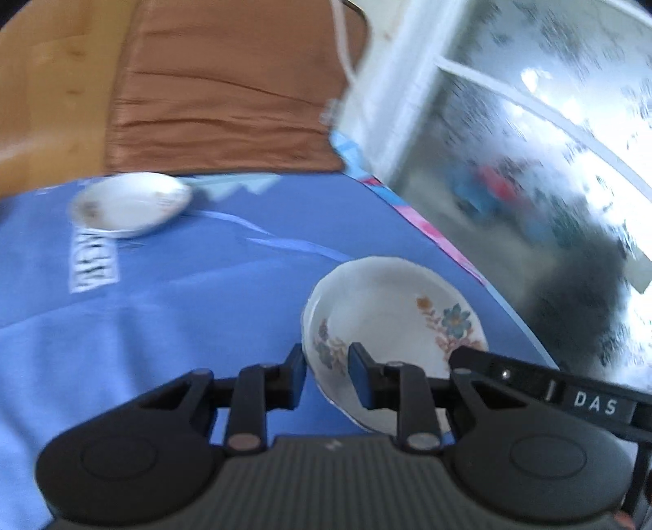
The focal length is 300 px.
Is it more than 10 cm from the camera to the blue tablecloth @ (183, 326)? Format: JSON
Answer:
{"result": true}
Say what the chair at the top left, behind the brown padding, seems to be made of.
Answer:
It seems to be made of light-coloured wood.
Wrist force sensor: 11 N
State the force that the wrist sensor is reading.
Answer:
The wrist sensor is reading 11 N.
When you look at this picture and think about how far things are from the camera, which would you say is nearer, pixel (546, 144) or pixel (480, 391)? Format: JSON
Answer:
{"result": "pixel (480, 391)"}
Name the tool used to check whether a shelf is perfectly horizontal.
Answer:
A spirit level
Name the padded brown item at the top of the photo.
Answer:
A chair cushion
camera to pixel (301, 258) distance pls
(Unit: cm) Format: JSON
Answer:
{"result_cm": 25.6}
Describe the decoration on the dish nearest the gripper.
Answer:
Painted flowers
